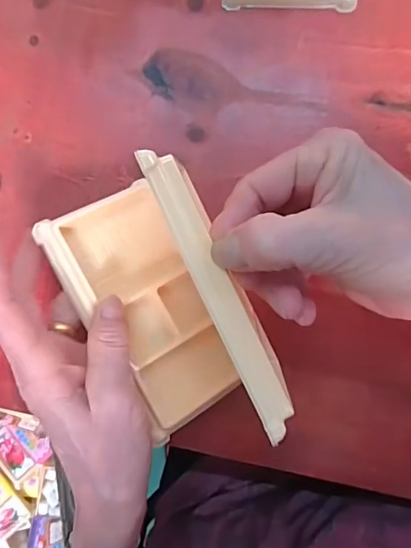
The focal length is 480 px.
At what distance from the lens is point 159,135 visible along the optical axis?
311 mm

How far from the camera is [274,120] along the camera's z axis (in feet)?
1.02

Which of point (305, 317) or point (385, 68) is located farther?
point (385, 68)

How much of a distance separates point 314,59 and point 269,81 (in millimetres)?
30

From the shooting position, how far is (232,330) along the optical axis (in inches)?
8.36

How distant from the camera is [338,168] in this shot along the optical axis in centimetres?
20.0

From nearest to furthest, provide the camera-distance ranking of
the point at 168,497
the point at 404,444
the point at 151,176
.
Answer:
1. the point at 151,176
2. the point at 404,444
3. the point at 168,497

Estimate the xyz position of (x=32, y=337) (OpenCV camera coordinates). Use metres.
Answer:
(-0.081, 0.029, 0.216)

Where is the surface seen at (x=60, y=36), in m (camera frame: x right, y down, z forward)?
(-0.098, -0.161, 0.311)

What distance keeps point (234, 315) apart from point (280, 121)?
0.15 metres

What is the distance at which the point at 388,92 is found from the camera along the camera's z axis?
1.014ft

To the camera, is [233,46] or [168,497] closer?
[233,46]

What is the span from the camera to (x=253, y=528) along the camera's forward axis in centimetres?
37.3

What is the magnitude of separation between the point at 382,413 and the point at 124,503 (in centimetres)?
16.5

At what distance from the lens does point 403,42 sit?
30.8cm

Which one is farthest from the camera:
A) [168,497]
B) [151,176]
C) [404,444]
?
[168,497]

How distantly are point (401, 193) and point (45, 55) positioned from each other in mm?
246

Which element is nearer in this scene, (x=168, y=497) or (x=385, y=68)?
(x=385, y=68)

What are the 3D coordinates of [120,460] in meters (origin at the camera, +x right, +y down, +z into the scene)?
(-0.040, 0.085, 0.219)

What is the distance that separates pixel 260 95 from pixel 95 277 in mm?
156

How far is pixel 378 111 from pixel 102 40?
0.18 metres

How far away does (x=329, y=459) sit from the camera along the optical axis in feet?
1.01

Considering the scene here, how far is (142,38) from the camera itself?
0.31 metres
